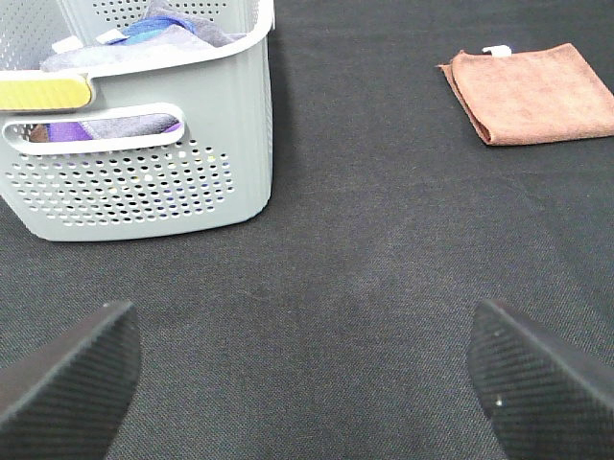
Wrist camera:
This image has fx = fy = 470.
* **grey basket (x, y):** column 144, row 153
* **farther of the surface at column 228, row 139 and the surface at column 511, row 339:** surface at column 228, row 139
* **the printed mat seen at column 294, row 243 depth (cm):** Can't see any printed mat
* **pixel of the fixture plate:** Not in view
